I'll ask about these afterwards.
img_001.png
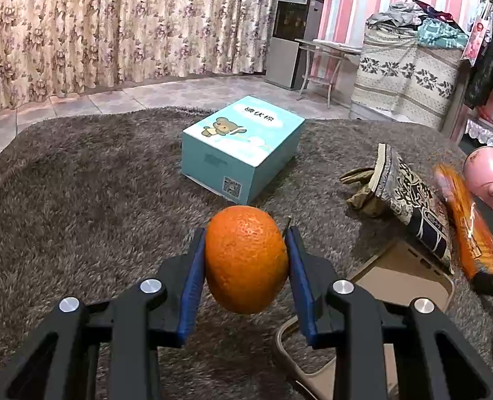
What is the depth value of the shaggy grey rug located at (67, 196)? From the look of it, the shaggy grey rug located at (67, 196) is 7.6 inches from the camera.
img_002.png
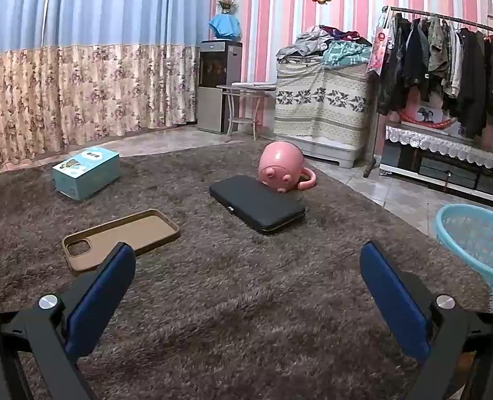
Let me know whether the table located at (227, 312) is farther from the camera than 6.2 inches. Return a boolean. True
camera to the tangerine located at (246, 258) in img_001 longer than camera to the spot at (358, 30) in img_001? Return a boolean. False
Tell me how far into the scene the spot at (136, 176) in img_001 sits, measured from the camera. The camera sees the spot at (136, 176) in img_001 at a depth of 9.0 inches.
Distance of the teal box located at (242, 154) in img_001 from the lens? Relative to the camera, the teal box located at (242, 154) in img_001 sits at a depth of 8.0 inches.
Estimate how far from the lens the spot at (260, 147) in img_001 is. From the look of it, the spot at (260, 147) in img_001 is 8.5 inches from the camera.
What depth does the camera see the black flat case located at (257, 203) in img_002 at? The camera is separated from the black flat case located at (257, 203) in img_002 by 15.8 inches.
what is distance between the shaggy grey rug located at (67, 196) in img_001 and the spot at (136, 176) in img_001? The estimated distance from the spot at (136, 176) in img_001 to the shaggy grey rug located at (67, 196) in img_001 is 2.5 inches.
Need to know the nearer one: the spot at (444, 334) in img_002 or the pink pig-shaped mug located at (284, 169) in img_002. Between the spot at (444, 334) in img_002 and the pink pig-shaped mug located at (284, 169) in img_002, the one more in the foreground is the spot at (444, 334) in img_002.
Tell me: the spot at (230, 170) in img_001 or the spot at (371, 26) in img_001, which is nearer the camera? Checking the spot at (230, 170) in img_001 against the spot at (371, 26) in img_001, the one with less depth is the spot at (230, 170) in img_001.
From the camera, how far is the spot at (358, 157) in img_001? The depth of the spot at (358, 157) in img_001 is 12.4 inches.
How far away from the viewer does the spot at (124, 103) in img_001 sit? The spot at (124, 103) in img_001 lies at roughly 67.7 inches from the camera.
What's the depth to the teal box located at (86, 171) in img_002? Looking through the camera, the teal box located at (86, 171) in img_002 is about 15.2 inches away.
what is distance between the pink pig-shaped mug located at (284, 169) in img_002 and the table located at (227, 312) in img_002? Measured in 3D, the distance from the pink pig-shaped mug located at (284, 169) in img_002 to the table located at (227, 312) in img_002 is 10.9 inches.
